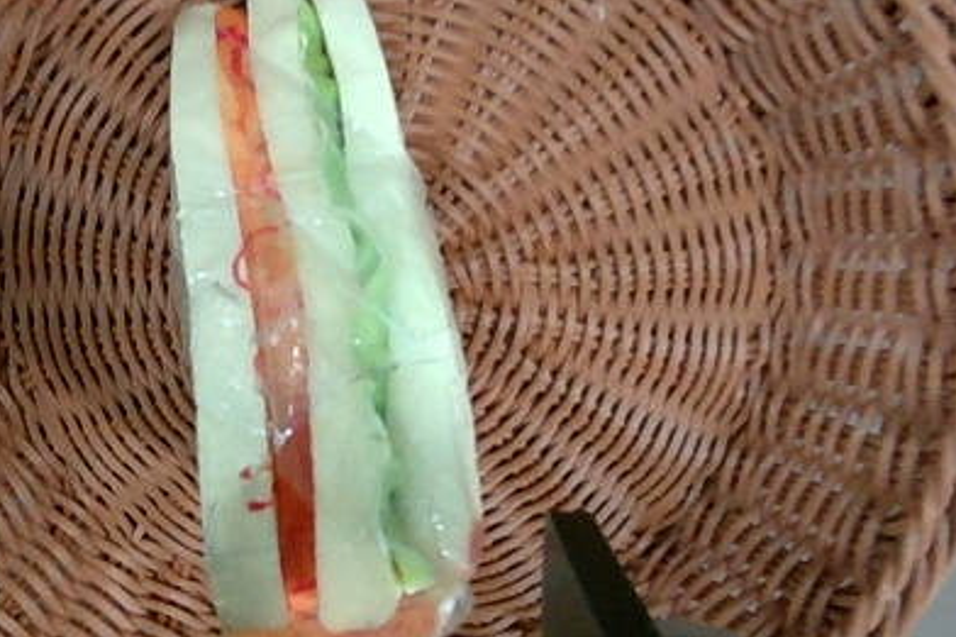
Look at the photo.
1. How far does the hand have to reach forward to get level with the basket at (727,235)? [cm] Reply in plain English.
9.1 cm in the pointing direction.
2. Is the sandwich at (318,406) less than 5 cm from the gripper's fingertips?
Yes
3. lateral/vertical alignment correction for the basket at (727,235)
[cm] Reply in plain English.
It needs 11.4 cm to the right and 3.4 cm up.
